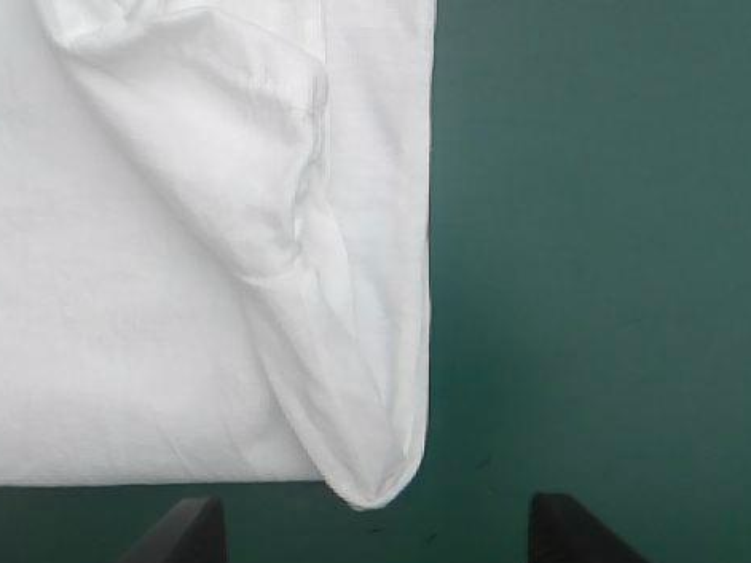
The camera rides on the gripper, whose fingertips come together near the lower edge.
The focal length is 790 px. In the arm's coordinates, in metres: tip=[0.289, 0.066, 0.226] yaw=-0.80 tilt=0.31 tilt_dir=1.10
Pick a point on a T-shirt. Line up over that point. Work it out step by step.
T-shirt: at (361, 456)
Spot straight below the gripper: (403, 414)
Gap right in the image ≈ -0.015 m
Gap up in the image ≈ -0.015 m
Image right, in the arm's axes = (cos(yaw), sin(yaw)) = (cos(-0.80), sin(-0.80)) = (0.697, -0.717)
Image up, in the arm's axes = (-sin(yaw), cos(yaw)) = (0.717, 0.697)
Move = gap right × image right + gap up × image up = -0.015 × (0.697, -0.717) + (-0.015) × (0.717, 0.697) = (-0.021, 0.000) m
Target = tip + move = (0.289, 0.066) + (-0.021, 0.000) = (0.268, 0.066) m
Distance to move = √((-0.021)² + 0.000²) = 0.021 m
Lined up before the move (within 0.02 m)? 0.021 ≥ 0.02, so no
